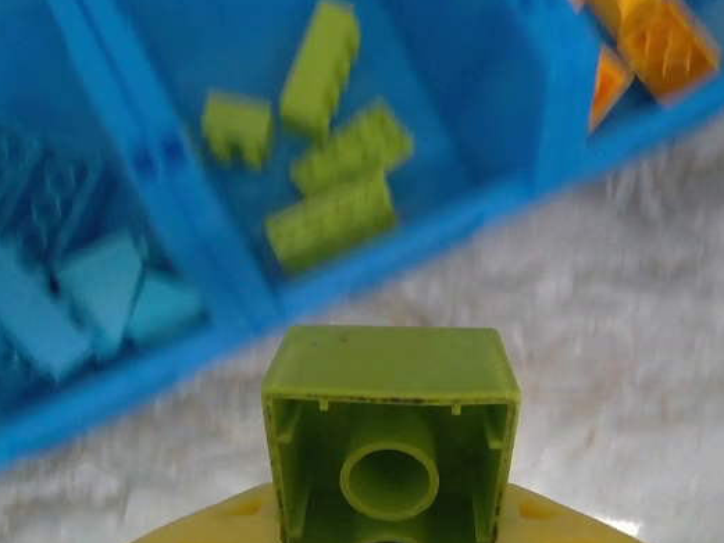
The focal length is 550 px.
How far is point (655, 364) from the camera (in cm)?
31.2
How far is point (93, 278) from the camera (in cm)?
24.9
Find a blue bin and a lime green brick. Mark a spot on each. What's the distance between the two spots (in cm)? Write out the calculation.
Blue bin: at (99, 68), depth: about 18.3 cm
Lime green brick: at (389, 420), depth: about 6.9 cm
Offset in the image plane: about 13.7 cm
Depth offset = 18.3 - 6.9 = 11.4 cm
Distance = sqrt(offset in the image plane^2 + depth offset^2) = sqrt(13.7^2 + 11.4^2) = 17.8 cm
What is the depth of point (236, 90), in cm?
29.7
